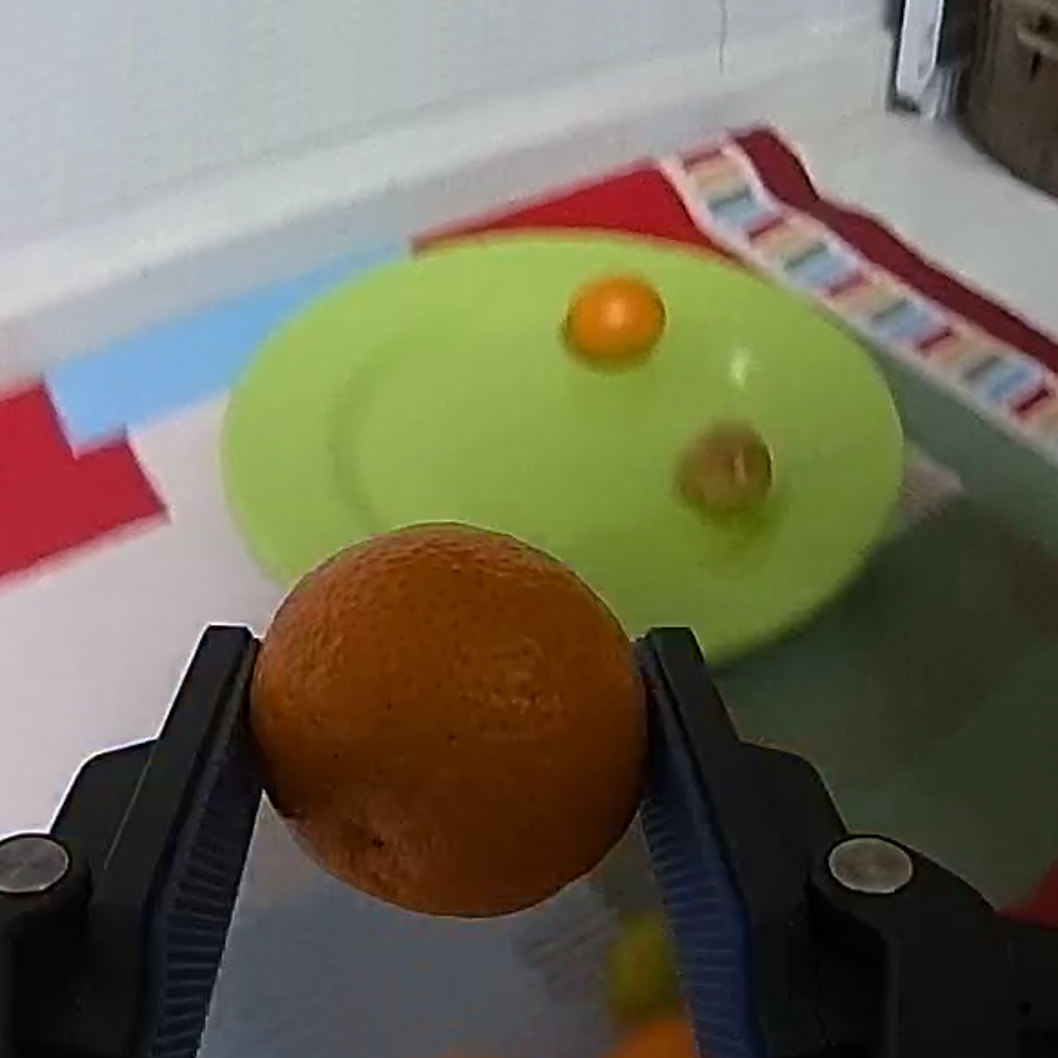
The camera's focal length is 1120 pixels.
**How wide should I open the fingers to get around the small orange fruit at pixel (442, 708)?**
3.7 cm wide.

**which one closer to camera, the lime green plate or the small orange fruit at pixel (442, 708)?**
The small orange fruit is closer to the camera.

